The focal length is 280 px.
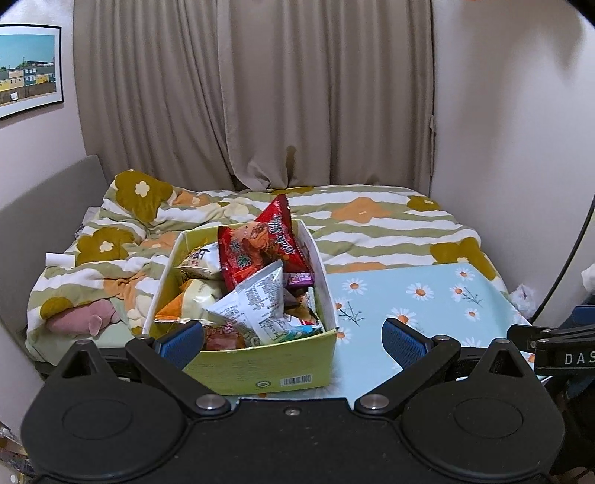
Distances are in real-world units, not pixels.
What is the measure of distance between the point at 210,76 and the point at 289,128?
0.53 meters

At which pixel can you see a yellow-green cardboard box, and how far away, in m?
(268,369), 0.321 m

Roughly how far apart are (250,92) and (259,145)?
0.31 metres

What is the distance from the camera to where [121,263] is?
0.86 metres

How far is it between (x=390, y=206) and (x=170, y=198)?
1082 millimetres

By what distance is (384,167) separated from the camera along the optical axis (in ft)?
5.17

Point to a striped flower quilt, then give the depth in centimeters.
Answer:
(372, 223), 115.2 centimeters

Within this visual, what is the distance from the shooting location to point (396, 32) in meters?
1.09

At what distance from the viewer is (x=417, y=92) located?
1.31 metres

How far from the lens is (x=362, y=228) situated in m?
1.12

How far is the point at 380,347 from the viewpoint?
43.4 cm

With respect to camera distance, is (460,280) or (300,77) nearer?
(460,280)

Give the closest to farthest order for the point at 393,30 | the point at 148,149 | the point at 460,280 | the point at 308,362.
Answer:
1. the point at 308,362
2. the point at 460,280
3. the point at 393,30
4. the point at 148,149

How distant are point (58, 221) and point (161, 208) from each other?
1.820 ft

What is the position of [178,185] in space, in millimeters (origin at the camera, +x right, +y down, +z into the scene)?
(-712, -461, 1585)

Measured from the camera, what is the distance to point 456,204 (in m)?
1.34

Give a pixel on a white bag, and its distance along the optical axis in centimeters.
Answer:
[257, 302], 31.6 centimeters

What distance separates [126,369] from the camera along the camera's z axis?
0.276ft

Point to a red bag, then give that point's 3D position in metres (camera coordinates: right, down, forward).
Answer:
[260,246], at (-0.039, -0.016, 0.335)

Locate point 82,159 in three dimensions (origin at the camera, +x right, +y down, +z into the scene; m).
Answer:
(-1.209, -0.570, 1.175)

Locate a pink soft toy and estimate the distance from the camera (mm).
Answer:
[86, 320], 693 mm

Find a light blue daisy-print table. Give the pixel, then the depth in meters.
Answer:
(428, 298), 0.524 meters

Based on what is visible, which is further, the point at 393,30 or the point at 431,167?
the point at 431,167
